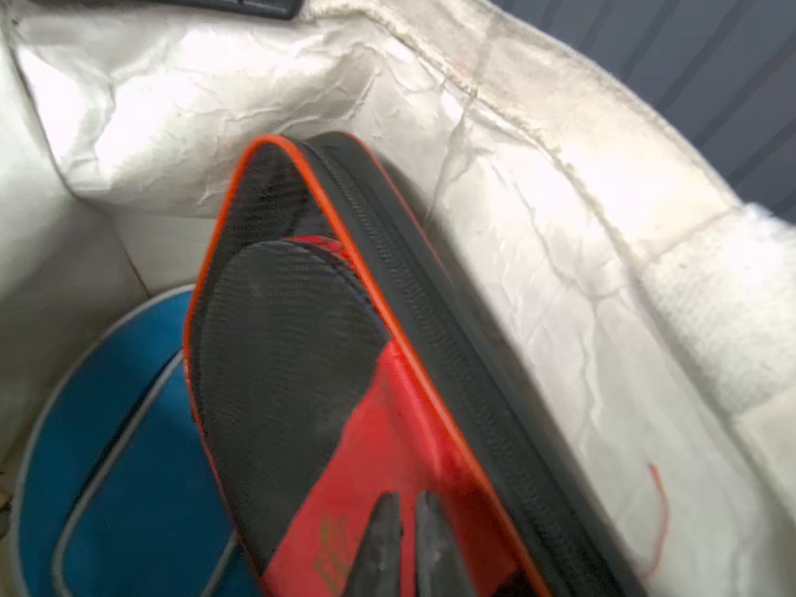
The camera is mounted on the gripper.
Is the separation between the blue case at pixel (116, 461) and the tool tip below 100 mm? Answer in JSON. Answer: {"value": false}
